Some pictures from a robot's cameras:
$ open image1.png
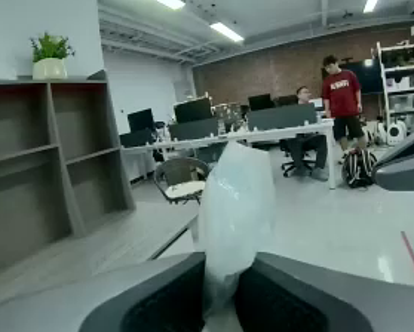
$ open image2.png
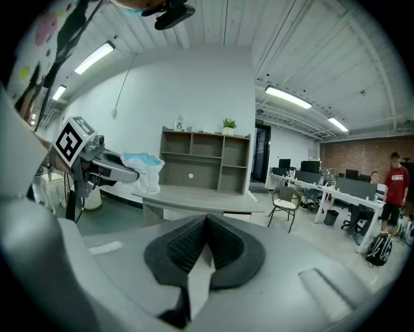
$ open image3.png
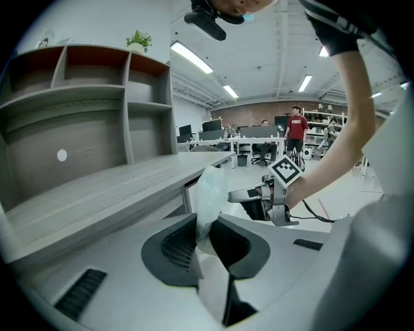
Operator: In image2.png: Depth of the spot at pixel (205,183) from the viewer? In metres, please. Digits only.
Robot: 1.07
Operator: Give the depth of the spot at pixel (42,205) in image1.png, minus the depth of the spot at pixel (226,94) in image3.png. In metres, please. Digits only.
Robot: -3.21
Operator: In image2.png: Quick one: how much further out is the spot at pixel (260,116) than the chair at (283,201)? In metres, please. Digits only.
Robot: 1.76
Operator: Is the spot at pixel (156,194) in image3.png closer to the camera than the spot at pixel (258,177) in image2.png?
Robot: yes
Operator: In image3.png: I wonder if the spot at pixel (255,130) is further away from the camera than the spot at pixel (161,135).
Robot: yes
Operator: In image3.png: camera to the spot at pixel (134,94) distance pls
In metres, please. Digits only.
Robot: 0.40
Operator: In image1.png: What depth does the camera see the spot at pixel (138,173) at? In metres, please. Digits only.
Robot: 4.73
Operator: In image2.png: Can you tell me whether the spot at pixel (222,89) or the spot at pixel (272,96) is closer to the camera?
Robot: spot at pixel (222,89)
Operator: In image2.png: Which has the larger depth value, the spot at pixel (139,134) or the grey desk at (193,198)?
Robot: spot at pixel (139,134)
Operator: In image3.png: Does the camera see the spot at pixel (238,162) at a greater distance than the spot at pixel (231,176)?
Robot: yes
